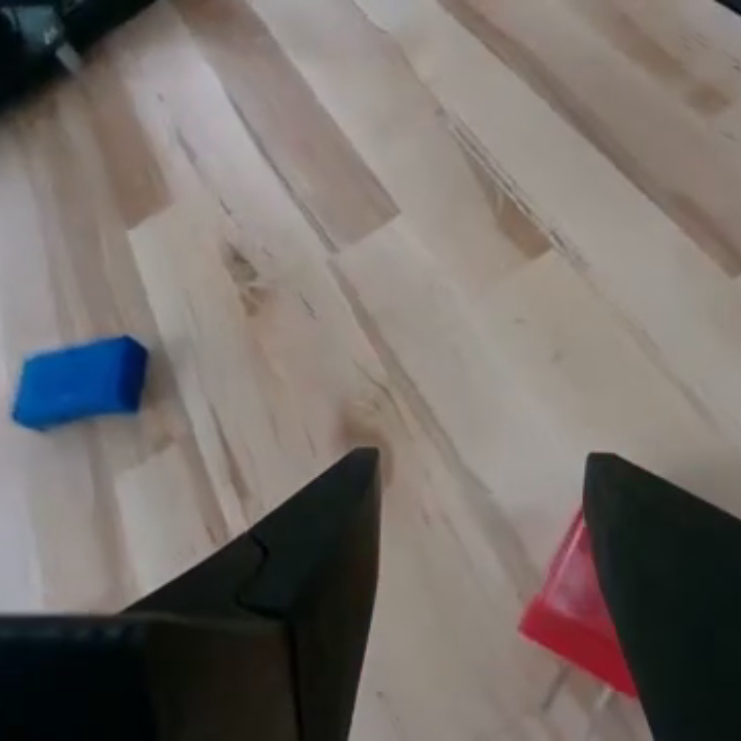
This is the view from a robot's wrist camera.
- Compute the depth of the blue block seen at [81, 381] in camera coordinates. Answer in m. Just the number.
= 0.31
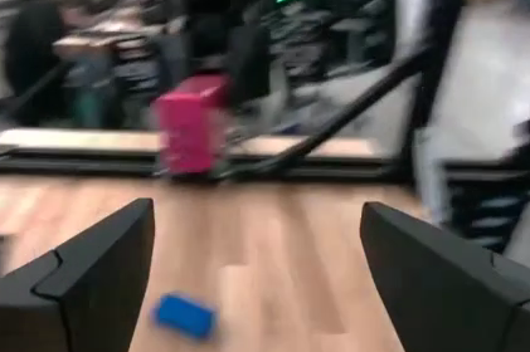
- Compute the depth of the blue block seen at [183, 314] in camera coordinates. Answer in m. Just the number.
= 0.42
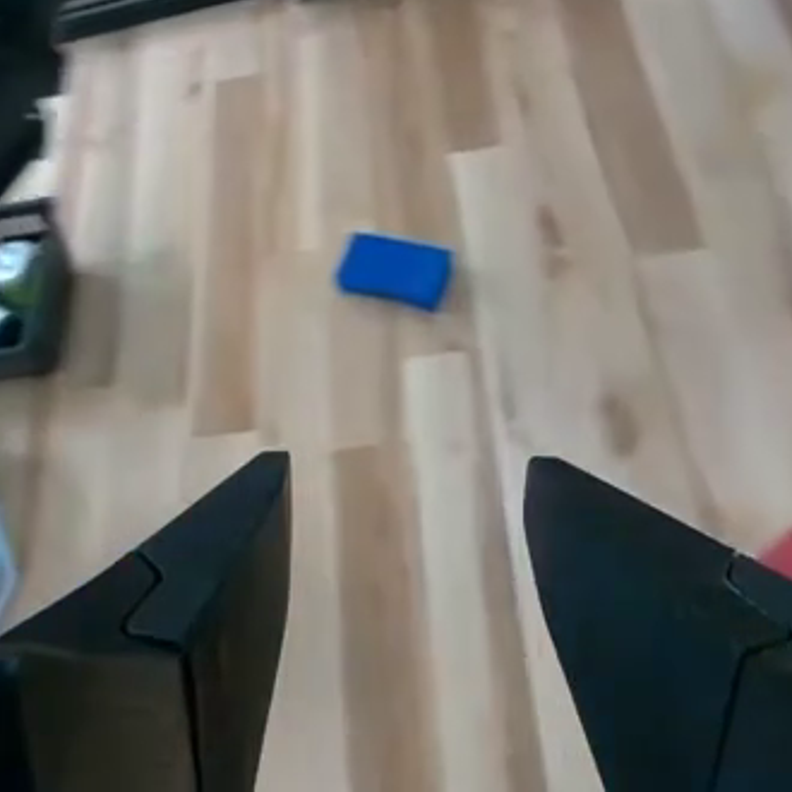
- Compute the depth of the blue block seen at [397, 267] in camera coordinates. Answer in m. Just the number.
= 0.45
